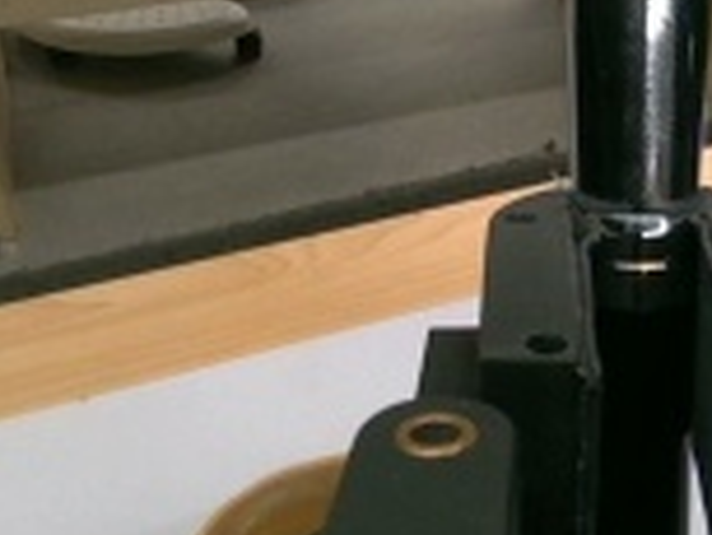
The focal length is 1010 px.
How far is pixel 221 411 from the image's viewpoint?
40.1 cm

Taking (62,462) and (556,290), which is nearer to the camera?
(556,290)

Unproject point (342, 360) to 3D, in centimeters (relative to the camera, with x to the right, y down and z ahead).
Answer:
(-0.4, 3.7, 41.7)

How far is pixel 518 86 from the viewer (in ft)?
6.07

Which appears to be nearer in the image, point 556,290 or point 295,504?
point 556,290

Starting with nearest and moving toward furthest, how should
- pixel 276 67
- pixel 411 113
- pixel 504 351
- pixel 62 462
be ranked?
pixel 504 351, pixel 62 462, pixel 411 113, pixel 276 67

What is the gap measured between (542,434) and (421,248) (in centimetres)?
42.8

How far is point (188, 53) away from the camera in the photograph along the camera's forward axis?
6.594 feet

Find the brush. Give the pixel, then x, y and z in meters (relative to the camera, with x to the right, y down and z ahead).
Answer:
[639, 11], at (0.023, -0.021, 0.078)

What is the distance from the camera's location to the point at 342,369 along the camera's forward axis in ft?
1.36

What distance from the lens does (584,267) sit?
0.08m

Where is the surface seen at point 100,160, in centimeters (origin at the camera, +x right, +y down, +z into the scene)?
(-40.5, -17.7, 173.3)

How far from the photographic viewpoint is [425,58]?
1.95 m

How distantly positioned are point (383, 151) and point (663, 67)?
64.45 inches

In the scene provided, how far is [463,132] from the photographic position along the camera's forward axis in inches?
68.32

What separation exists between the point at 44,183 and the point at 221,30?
437 millimetres

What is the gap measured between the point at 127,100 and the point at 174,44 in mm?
129

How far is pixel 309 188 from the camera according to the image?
1.63 m
